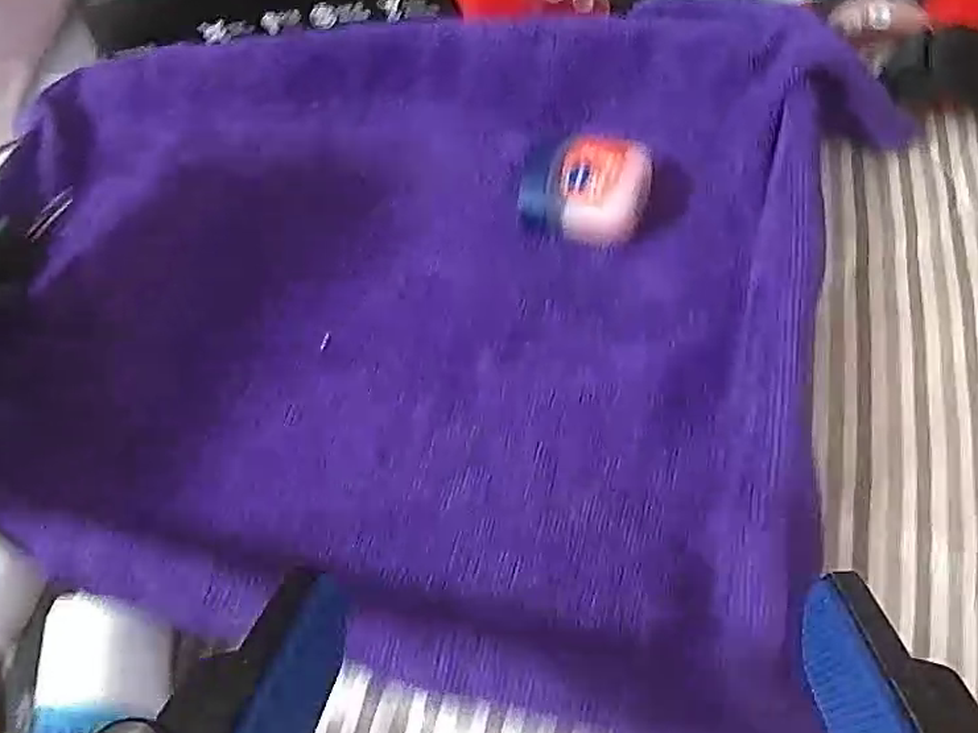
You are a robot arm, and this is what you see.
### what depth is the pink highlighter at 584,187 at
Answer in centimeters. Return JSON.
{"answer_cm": 23.2}

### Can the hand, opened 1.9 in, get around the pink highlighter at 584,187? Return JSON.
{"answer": true}

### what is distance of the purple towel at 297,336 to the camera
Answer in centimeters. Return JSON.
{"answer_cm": 24.3}

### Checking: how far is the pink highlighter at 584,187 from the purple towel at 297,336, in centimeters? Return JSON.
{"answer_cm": 9.9}

